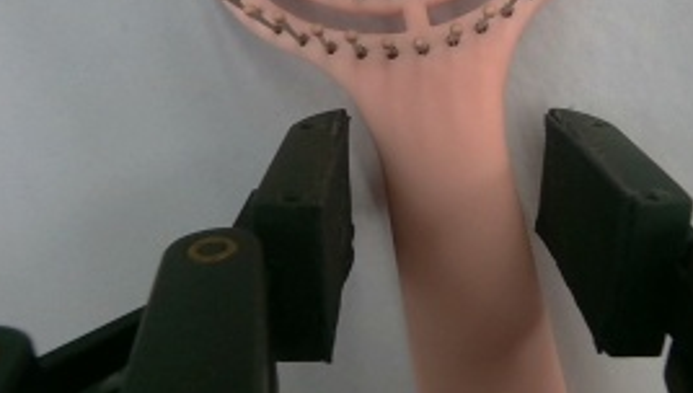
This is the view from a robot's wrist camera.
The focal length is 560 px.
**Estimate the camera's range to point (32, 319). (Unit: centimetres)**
Roughly 12.4 centimetres.

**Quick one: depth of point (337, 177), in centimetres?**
Roughly 8.2 centimetres.

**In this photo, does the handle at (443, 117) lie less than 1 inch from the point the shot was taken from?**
No.

